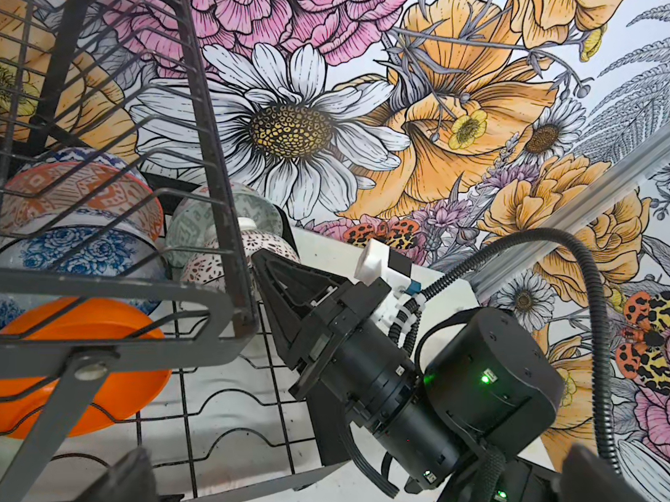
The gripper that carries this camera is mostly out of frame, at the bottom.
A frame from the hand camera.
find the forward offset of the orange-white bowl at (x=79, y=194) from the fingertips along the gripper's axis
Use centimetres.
about 22.2 centimeters
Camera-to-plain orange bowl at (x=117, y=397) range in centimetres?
about 31.0 centimeters
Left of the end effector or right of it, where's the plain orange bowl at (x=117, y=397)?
left
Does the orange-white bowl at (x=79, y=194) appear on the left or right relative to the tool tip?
left
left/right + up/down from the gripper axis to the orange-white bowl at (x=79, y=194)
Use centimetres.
left by 20.6 centimeters, down by 2.1 centimeters
